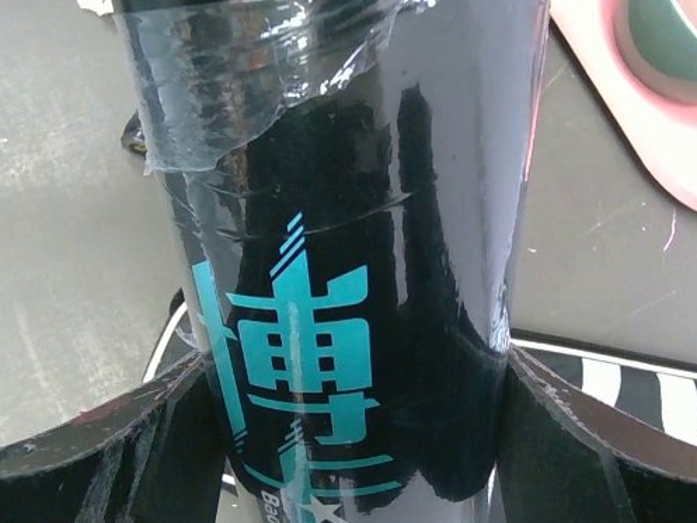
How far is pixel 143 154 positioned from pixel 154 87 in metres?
0.260

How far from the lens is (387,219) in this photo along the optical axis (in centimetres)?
8.4

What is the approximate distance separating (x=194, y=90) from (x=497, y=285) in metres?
0.064

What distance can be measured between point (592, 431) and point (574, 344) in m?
0.276

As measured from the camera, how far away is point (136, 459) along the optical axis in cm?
8.6

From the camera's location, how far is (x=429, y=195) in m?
0.084

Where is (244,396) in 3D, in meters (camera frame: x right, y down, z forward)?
(-0.020, 0.026, 0.105)

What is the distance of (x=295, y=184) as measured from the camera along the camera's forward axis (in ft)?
0.264

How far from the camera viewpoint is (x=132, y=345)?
29.8 cm

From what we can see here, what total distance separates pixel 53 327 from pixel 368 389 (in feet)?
0.812

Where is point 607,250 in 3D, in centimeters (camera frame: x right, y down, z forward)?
(19.3, -0.8, 39.8)

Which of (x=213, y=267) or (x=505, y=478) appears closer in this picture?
(x=213, y=267)

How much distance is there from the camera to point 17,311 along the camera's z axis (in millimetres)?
288

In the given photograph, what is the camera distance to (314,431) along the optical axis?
0.103 m

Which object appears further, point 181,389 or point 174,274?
point 174,274

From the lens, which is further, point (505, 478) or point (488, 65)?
point (505, 478)

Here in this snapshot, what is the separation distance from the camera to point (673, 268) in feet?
1.346

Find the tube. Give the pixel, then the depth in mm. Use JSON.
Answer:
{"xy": [337, 215], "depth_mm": 82}
